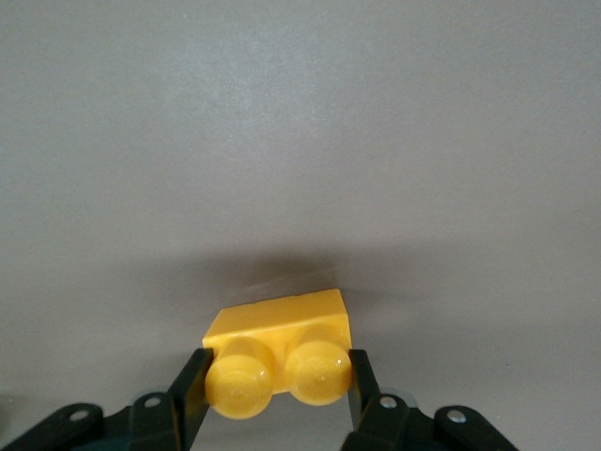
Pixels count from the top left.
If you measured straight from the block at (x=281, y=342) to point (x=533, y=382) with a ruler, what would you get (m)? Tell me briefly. Estimated: 0.151 m.
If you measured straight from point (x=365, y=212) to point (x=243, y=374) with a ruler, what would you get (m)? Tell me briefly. Estimated: 0.095 m.
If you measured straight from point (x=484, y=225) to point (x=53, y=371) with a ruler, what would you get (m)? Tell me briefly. Estimated: 0.236 m.
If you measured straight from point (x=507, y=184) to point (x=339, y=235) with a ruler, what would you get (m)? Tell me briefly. Estimated: 0.090 m.
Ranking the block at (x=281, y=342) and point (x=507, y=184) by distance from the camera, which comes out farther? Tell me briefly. Point (x=507, y=184).
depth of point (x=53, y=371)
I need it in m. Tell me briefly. About 0.188 m from the camera.
